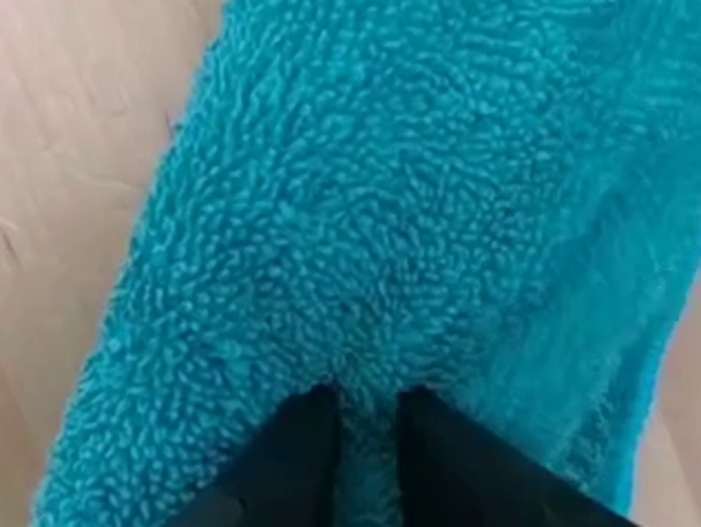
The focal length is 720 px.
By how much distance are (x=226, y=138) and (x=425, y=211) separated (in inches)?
1.14

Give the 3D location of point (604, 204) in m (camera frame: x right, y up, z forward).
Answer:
(0.037, 0.008, 0.107)

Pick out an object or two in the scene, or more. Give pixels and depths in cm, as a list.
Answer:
- teal towel (487, 184): 10.3 cm

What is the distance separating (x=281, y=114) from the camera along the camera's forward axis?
0.096 meters

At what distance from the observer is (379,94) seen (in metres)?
0.099

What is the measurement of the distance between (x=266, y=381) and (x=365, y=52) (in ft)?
0.153

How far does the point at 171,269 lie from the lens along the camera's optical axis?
94 millimetres

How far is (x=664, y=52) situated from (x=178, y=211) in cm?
7.3

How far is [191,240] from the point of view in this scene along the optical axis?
0.094 meters

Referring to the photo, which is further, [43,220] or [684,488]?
[684,488]

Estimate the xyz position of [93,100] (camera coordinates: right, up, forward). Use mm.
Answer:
(-32, 20, 89)

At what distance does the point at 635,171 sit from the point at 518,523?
6.2cm

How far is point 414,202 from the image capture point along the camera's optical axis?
0.101 meters

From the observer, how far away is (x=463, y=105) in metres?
0.102

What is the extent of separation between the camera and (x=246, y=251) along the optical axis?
96mm

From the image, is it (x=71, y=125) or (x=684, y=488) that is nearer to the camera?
(x=71, y=125)

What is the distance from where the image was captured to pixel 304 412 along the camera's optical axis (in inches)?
3.63
